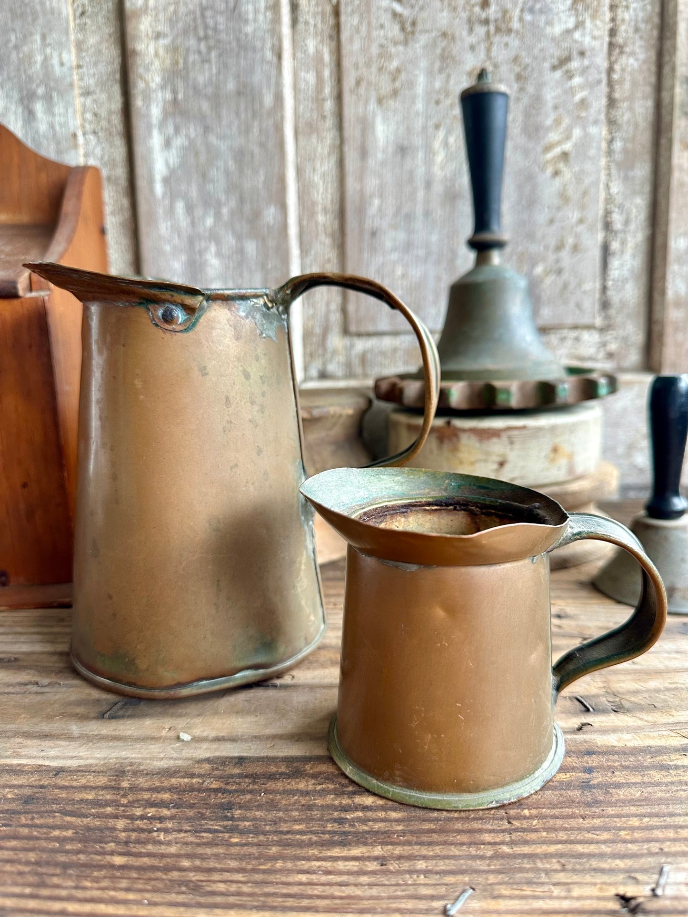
length of the cream painted wooden container	5 inches
the scalloped copper mold length	6 inches
the large copper pitcher near (195, 484) width across	7 inches
